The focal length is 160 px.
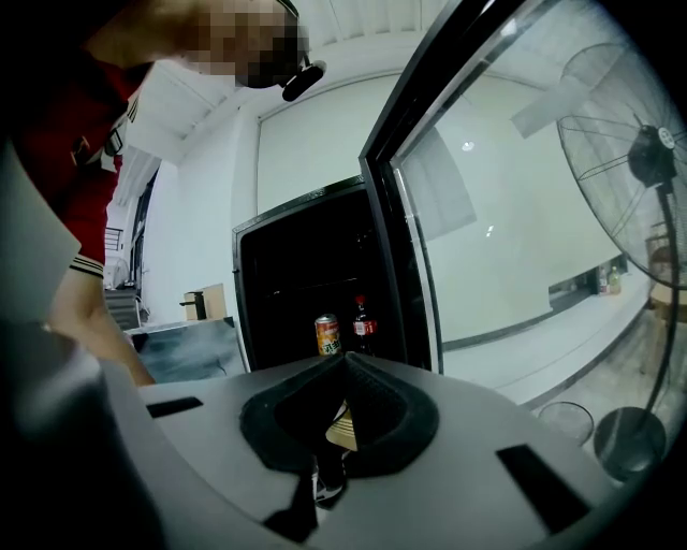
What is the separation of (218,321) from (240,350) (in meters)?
0.220

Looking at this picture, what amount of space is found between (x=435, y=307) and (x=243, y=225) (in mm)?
426

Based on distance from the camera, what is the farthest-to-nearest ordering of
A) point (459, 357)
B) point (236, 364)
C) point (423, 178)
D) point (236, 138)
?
point (236, 138), point (236, 364), point (459, 357), point (423, 178)

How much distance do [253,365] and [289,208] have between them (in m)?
0.365

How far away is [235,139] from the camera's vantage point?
3.192ft

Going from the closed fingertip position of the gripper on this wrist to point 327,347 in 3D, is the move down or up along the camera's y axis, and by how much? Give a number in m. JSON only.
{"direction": "down", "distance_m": 0.141}

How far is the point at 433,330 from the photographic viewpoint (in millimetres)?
171

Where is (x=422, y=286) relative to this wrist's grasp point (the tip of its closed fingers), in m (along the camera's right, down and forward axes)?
(0.096, -0.036, 0.069)

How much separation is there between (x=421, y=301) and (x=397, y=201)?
126 mm

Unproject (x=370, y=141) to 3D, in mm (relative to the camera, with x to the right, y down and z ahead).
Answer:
(34, -171, 176)

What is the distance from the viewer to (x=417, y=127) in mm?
127

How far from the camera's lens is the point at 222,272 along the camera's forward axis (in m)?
0.874

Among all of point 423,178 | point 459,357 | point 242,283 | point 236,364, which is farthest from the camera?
point 236,364

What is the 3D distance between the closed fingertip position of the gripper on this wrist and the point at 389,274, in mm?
117

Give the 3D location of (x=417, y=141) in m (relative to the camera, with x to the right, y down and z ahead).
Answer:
(0.080, -0.144, 0.141)

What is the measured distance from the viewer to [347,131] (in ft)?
3.109

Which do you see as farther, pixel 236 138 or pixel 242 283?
pixel 236 138

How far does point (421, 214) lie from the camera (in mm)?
172

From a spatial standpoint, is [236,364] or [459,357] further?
[236,364]

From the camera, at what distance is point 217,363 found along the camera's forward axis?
0.621 meters

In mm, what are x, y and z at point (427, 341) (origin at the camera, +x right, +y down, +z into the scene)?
(96, 80, 168)

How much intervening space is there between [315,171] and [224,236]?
0.738 meters

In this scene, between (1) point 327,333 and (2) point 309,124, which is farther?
(2) point 309,124

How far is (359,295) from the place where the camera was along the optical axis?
404 mm

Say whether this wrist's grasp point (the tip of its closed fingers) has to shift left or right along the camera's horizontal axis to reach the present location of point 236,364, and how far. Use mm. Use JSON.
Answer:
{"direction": "left", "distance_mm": 590}

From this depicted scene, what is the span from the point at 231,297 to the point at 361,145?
126.7 centimetres

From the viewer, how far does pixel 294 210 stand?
0.990 feet
